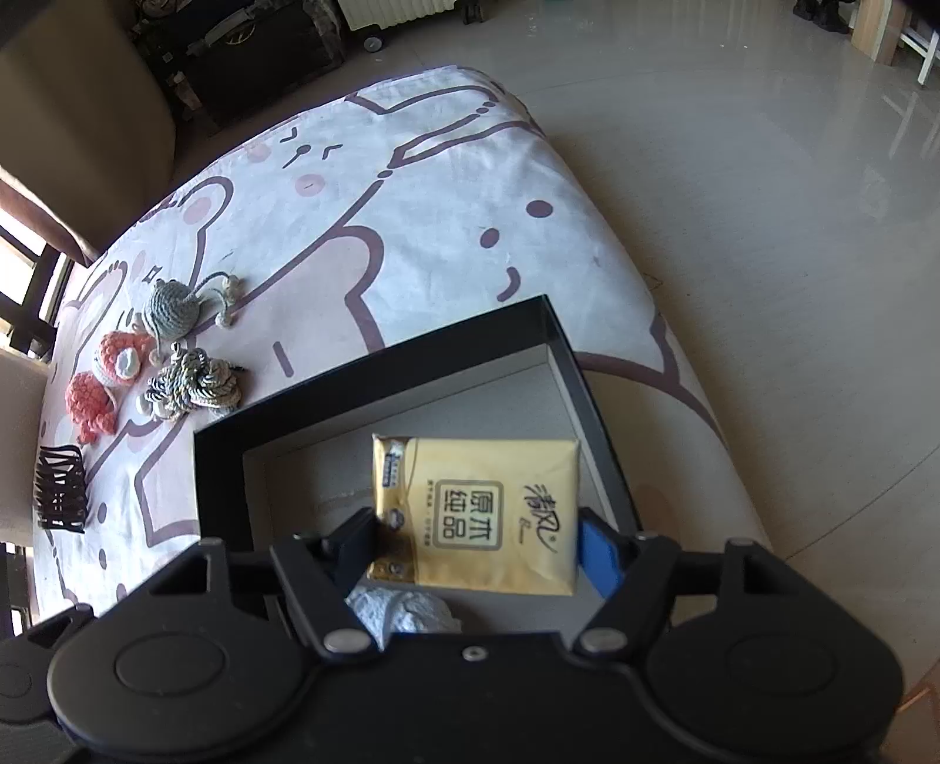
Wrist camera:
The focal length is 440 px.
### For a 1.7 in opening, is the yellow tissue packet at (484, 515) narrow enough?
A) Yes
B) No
B)

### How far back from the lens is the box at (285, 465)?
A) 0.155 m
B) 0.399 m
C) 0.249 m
C)

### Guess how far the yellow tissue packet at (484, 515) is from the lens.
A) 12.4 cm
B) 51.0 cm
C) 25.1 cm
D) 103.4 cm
A)

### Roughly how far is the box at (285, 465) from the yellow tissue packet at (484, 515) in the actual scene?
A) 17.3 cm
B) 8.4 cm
A)

